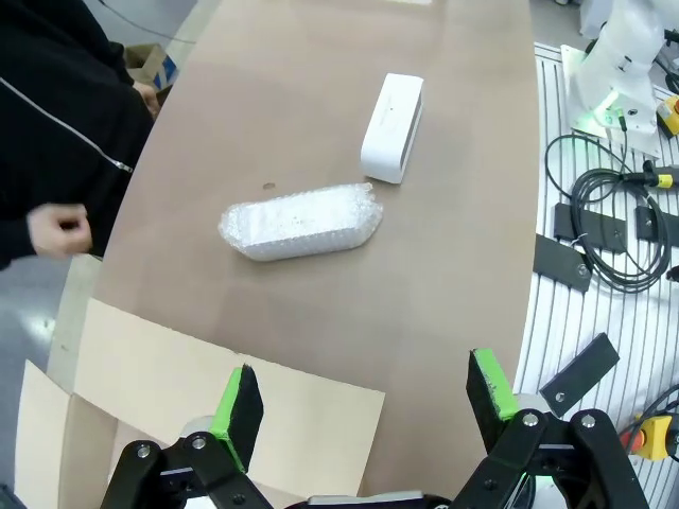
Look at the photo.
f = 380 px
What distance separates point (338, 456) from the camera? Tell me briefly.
Along the camera's viewing axis, point (338, 456) is 31.3cm out.
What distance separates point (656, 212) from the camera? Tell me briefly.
Along the camera's viewing axis, point (656, 212) is 53.6cm out.
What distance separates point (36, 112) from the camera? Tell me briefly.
Along the camera's viewing axis, point (36, 112) is 40.6cm out.
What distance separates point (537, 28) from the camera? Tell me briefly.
Along the camera's viewing axis, point (537, 28) is 154.8cm out.
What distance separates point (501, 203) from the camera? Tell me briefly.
Along the camera's viewing axis, point (501, 203) is 46.1cm out.
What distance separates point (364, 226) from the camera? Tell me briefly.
Along the camera's viewing axis, point (364, 226) is 41.5cm out.
